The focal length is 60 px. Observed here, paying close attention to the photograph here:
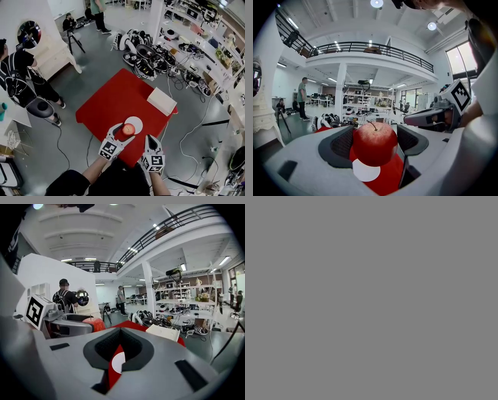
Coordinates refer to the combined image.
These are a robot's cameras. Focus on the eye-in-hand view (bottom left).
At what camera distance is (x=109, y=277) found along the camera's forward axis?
3.73 meters

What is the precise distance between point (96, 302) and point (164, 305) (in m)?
2.64

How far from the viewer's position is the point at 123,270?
3.28 metres

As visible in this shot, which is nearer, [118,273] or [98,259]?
[118,273]

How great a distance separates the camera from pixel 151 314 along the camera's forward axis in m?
2.05

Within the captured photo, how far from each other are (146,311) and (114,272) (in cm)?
364.5

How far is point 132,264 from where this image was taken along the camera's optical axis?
2.50 m

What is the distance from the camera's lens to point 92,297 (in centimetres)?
196.2

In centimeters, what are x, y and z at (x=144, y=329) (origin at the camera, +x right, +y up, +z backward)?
(24.6, -31.5, -58.1)

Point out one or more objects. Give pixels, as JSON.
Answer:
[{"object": "apple", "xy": [94, 324]}]

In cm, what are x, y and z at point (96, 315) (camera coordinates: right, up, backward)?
(-77.5, -45.4, -163.5)

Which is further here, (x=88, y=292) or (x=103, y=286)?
(x=103, y=286)

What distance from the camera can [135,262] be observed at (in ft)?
7.74

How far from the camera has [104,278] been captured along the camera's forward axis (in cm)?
355.7

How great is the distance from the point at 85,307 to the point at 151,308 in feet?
7.96

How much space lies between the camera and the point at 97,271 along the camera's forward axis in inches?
145.09

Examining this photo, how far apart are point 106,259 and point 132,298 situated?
5214 millimetres
